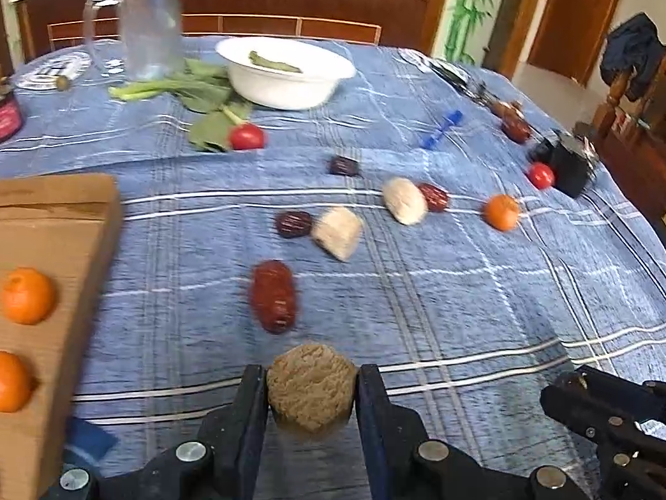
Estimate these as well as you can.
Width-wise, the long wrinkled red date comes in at 1 inch.
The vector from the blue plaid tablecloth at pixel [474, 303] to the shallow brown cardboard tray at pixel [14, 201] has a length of 14 inches.
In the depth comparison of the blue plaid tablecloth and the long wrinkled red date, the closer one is the long wrinkled red date.
